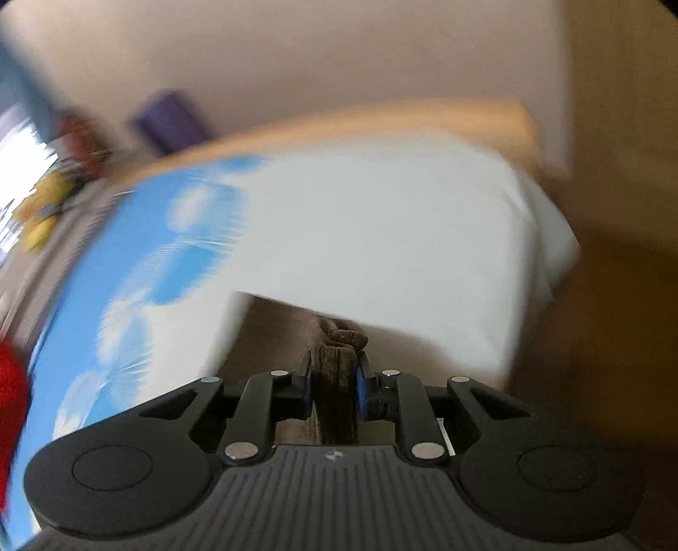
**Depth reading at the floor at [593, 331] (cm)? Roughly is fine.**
61

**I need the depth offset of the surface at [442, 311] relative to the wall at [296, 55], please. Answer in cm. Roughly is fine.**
-46

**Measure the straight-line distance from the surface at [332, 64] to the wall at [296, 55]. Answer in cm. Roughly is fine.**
12

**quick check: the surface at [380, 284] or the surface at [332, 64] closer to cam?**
surface at [380, 284]

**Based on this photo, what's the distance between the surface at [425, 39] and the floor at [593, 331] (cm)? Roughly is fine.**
83

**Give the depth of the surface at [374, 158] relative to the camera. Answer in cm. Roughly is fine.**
42

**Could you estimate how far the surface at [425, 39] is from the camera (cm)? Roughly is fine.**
56

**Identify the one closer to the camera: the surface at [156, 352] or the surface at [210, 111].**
surface at [156, 352]

